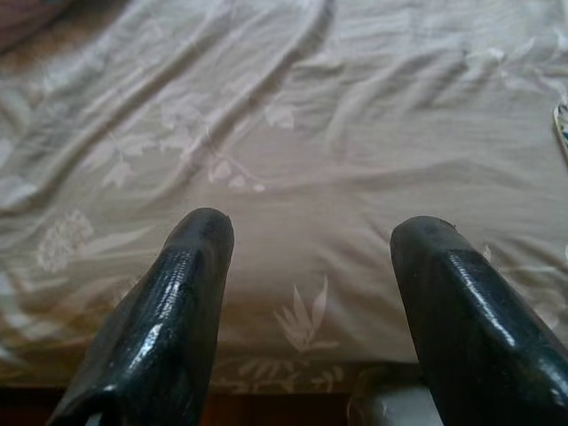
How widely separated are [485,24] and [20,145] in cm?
53.4

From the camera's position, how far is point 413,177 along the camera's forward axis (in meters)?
0.329

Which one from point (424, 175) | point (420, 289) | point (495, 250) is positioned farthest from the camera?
point (424, 175)

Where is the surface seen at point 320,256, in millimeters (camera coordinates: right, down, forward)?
(31, 36, 306)

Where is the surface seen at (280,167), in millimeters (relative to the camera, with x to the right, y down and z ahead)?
(-4, -45, 347)

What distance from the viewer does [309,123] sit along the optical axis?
1.205 ft

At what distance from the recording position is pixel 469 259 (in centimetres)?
7.0

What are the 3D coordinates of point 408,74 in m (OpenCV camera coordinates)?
(0.134, -0.150, 0.383)

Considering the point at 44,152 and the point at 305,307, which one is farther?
the point at 44,152

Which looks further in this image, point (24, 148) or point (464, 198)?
point (24, 148)

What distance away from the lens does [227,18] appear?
1.487 ft

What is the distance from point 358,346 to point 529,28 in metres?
0.398

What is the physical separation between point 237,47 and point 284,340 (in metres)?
0.336

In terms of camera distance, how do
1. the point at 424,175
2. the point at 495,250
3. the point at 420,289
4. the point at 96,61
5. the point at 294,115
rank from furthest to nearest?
the point at 96,61, the point at 294,115, the point at 424,175, the point at 495,250, the point at 420,289

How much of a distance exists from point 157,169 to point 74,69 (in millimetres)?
194

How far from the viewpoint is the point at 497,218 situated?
0.303 m

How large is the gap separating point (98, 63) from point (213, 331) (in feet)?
1.507

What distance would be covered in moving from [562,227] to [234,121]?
0.314m

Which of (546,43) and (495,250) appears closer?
(495,250)

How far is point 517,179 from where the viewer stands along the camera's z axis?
317 mm

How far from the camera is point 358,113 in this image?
368 mm

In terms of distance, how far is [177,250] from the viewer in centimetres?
7.3

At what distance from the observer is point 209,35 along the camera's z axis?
44.0cm
